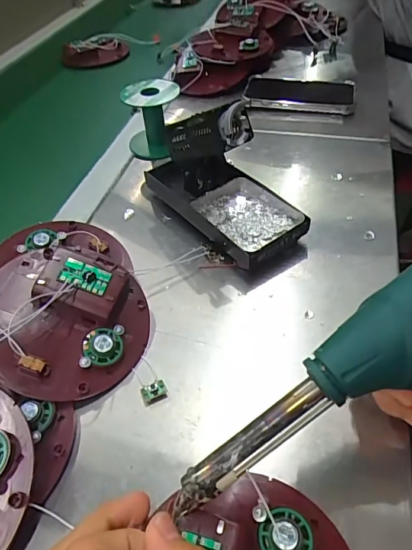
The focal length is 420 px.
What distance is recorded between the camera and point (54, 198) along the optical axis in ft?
3.855

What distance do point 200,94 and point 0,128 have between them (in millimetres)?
620

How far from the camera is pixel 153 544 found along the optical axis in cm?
19.1

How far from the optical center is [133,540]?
19.4cm

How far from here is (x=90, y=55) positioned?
2.396 feet

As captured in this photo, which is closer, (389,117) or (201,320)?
(201,320)

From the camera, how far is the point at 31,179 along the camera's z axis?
3.678 ft

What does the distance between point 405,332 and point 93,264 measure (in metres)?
0.225

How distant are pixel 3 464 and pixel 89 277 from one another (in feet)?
0.440

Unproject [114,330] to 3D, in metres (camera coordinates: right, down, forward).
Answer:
(-0.068, 0.041, 0.308)

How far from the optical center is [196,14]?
92.7cm

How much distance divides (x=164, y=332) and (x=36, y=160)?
0.930 m

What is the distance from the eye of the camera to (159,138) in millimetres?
501

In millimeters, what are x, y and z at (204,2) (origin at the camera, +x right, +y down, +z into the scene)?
(-3, -582, 888)

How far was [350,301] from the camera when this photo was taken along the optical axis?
33.8 cm

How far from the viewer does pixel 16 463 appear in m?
0.239

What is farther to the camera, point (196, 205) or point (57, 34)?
point (57, 34)

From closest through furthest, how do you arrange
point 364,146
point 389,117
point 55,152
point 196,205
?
point 196,205
point 364,146
point 389,117
point 55,152

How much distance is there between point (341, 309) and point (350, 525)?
166 millimetres

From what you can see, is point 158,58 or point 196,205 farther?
point 158,58

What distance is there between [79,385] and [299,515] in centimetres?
16.0

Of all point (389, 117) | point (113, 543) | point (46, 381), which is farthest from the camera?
point (389, 117)

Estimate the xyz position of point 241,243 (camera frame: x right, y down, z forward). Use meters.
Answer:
(0.032, -0.028, 0.377)
